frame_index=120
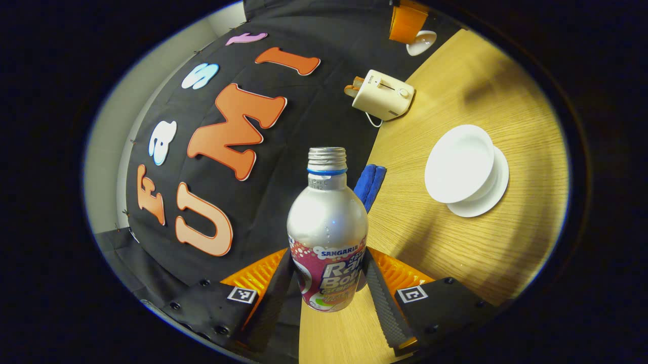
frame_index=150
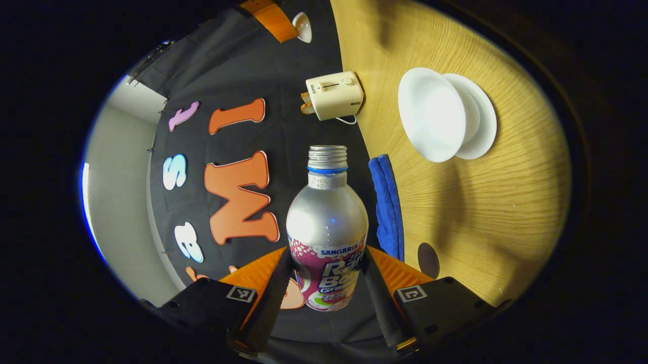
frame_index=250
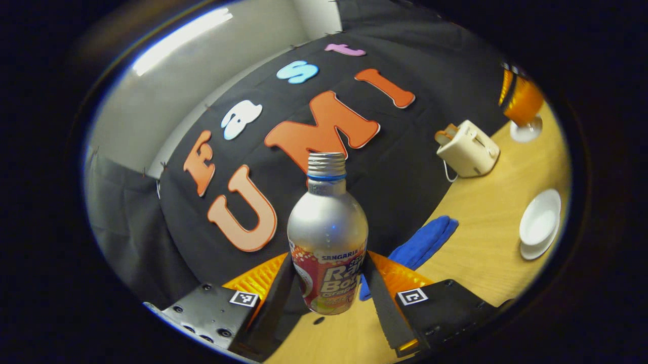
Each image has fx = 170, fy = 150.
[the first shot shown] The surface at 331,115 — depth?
I'd say 54.7 centimeters.
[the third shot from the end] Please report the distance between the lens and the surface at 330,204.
That's 9.8 centimeters.
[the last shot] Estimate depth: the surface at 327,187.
Estimated at 10.0 centimeters.
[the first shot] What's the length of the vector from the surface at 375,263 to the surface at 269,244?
Close to 49.9 centimeters.
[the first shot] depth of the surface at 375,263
The depth is 10.7 centimeters.
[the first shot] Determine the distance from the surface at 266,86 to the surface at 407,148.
Roughly 55.6 centimeters.
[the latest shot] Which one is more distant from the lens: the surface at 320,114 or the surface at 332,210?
My answer is the surface at 320,114.
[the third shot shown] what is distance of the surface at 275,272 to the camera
9.9 centimeters.
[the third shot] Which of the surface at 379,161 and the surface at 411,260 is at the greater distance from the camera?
The surface at 379,161 is more distant.
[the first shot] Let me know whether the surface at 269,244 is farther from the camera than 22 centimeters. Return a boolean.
true
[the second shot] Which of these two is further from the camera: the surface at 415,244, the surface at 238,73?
That's the surface at 238,73.
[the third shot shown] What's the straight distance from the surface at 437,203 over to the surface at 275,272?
60.5 centimeters
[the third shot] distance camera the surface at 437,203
49.4 centimeters or so.
